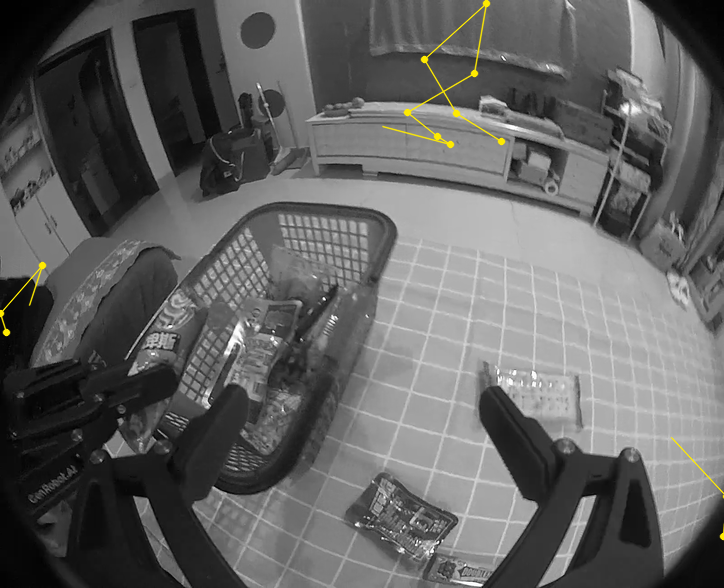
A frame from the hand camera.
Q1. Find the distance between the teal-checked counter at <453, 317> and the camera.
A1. I'd estimate 33.1 centimeters.

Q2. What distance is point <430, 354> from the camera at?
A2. Its depth is about 30.3 centimeters.

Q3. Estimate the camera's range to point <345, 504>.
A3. Maybe 20.9 centimeters.

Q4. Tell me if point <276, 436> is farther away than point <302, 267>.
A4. No

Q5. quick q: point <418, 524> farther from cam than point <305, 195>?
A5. No

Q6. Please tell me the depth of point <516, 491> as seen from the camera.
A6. Close to 19.5 centimeters.

